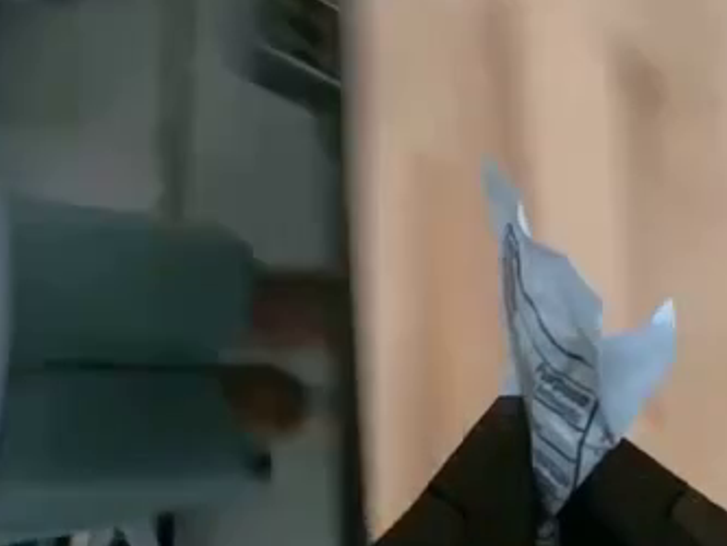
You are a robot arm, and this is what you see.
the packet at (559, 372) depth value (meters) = 0.089
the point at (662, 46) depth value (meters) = 0.242
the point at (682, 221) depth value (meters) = 0.227
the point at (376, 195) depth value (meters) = 0.329
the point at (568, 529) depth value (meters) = 0.078
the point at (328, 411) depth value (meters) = 0.331
